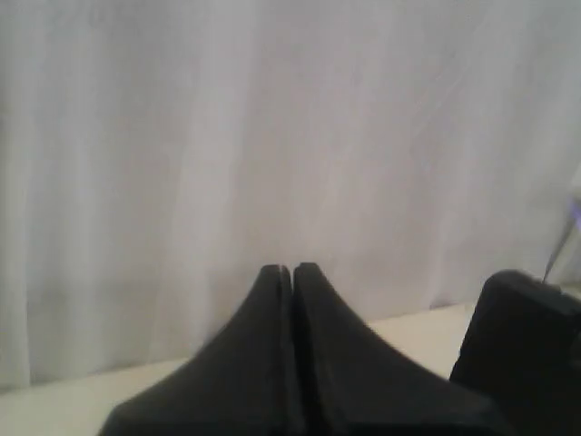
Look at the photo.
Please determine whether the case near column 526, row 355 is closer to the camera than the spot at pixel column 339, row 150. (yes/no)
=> yes
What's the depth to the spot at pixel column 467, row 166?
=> Roughly 70 centimeters from the viewpoint.
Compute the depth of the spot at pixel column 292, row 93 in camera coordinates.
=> Somewhere near 51 centimeters.
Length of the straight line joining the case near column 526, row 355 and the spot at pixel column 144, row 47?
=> The distance is about 45 centimeters.
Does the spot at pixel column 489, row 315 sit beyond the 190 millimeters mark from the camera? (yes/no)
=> yes
